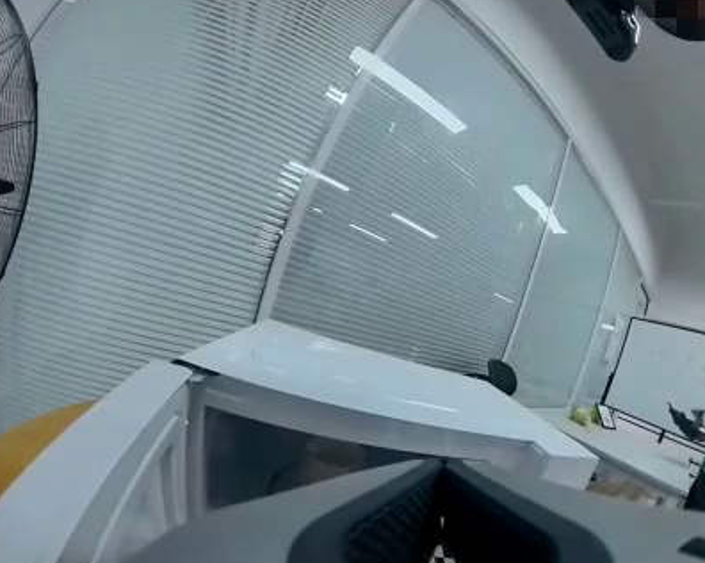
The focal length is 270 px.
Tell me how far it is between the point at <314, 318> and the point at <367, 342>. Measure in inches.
It's about 7.8 inches.
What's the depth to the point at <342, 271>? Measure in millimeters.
Its depth is about 852 millimeters.
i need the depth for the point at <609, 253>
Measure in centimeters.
It's about 147.7 centimeters away.
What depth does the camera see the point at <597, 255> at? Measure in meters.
Roughly 1.397 meters from the viewpoint.
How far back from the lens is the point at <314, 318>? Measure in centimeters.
83.4 centimeters or so.
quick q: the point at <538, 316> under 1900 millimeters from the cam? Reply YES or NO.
YES.
